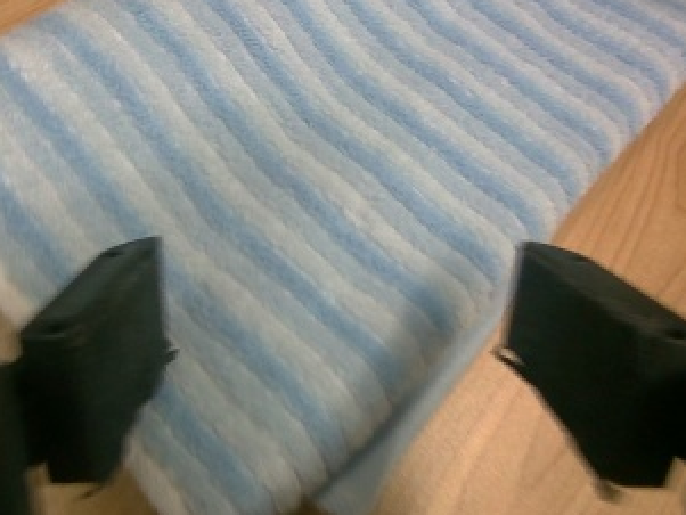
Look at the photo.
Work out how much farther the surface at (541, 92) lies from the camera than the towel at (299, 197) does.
around 1.4 in

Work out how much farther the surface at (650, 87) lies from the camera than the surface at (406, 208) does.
around 1.7 in

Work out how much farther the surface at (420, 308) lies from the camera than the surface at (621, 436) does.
around 1.3 in

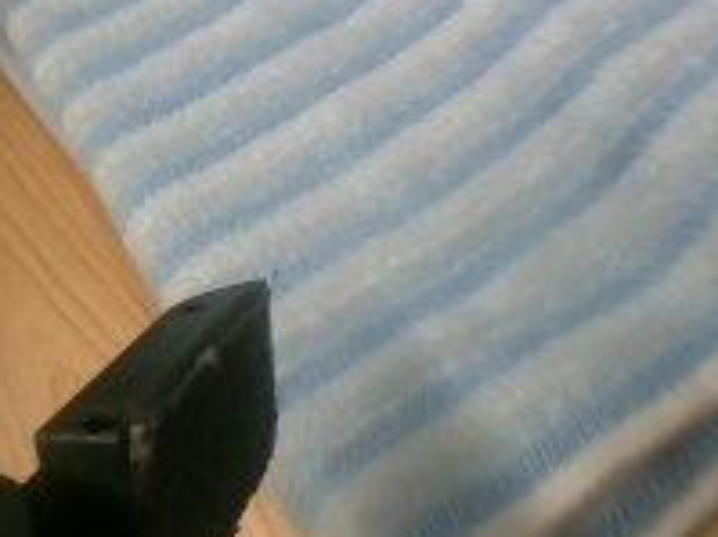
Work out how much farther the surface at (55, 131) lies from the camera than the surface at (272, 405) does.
around 4.2 in

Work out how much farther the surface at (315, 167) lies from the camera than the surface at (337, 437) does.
around 1.3 in

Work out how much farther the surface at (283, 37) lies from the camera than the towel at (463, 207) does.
around 1.4 in

